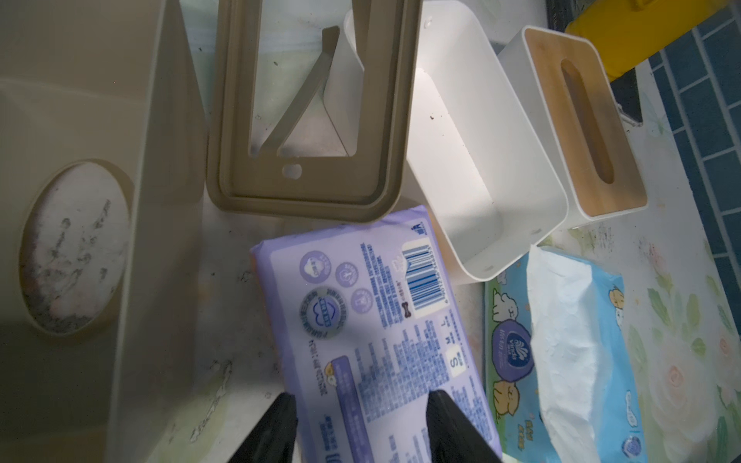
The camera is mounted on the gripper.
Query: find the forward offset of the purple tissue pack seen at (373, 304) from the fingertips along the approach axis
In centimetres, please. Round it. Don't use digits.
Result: Three centimetres
